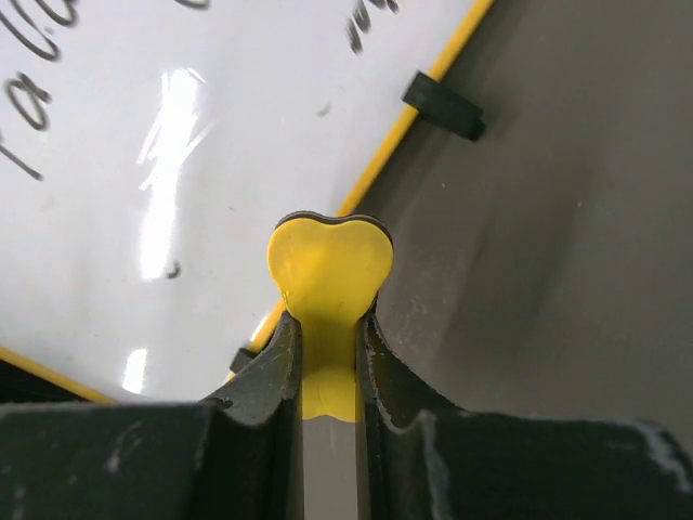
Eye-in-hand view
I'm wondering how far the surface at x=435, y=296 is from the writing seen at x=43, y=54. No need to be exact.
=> About 19 cm.
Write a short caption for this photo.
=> Gripper holding a yellow bone-shaped object
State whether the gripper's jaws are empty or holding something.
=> Holding something
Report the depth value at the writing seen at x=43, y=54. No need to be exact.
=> About 17 cm.
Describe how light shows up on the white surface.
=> Bright, glossy reflections
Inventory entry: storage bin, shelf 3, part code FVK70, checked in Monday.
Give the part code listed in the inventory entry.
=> The part code listed is FVK70.
